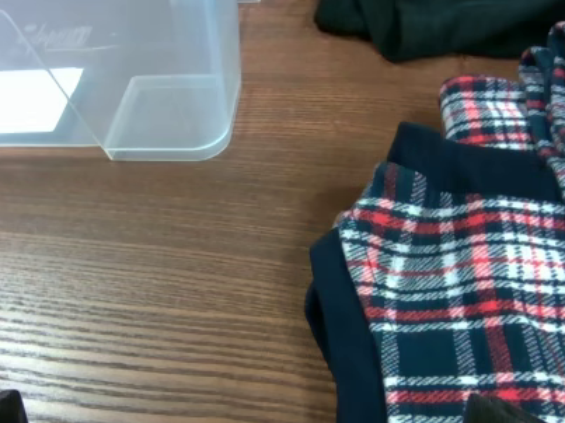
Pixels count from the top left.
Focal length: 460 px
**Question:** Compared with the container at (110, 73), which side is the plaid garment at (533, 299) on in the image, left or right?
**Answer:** right

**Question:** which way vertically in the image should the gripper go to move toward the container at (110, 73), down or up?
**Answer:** up

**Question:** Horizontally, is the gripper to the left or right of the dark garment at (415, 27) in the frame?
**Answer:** left

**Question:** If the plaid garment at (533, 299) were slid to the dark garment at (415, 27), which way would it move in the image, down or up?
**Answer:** up

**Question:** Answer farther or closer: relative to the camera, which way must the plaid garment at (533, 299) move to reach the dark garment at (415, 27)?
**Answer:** farther

